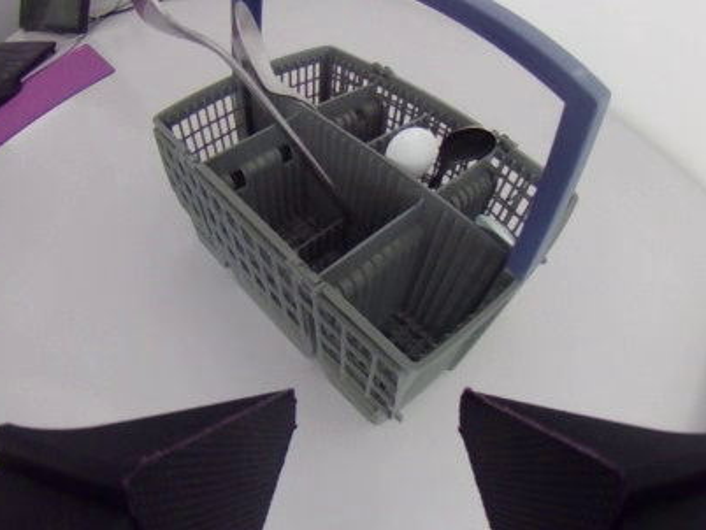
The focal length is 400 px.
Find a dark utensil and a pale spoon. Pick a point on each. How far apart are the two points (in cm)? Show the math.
Dark utensil: pixel (461, 157), depth: about 22.9 cm
Pale spoon: pixel (408, 151), depth: about 19.2 cm
Gap across the image: about 3.6 cm
Depth gap = 22.9 - 19.2 = 3.7 cm
Straight-line distance = sqrt(gap across the image^2 + depth gap^2) = sqrt(3.6^2 + 3.7^2) = 5.2 cm
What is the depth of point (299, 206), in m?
0.28
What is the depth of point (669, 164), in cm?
47.8
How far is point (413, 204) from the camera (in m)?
0.20
